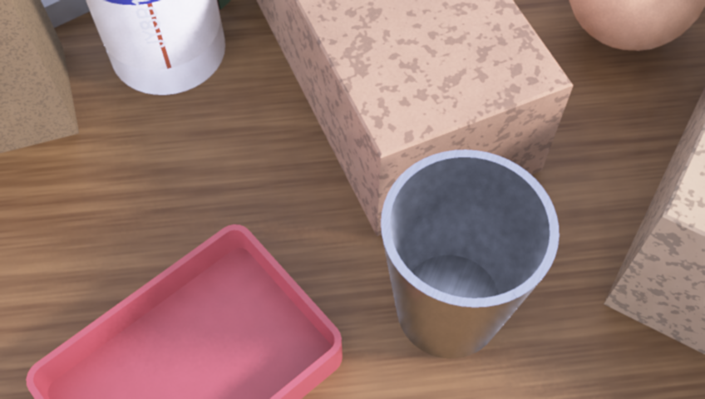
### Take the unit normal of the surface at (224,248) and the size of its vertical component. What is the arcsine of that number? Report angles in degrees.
0 degrees

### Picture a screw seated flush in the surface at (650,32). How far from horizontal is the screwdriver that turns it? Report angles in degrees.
0 degrees

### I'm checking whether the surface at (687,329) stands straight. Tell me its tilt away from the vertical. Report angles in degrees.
0 degrees

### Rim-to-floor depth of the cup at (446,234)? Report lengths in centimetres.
5 cm

